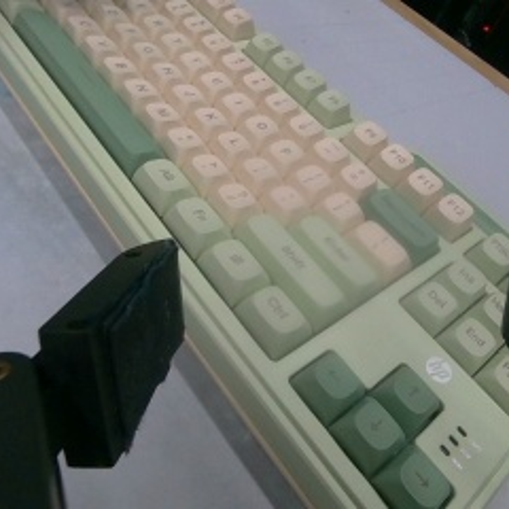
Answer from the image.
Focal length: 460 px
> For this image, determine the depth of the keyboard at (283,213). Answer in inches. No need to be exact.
Roughly 7 in.
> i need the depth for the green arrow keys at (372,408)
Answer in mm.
The camera is 141 mm from the green arrow keys at (372,408).
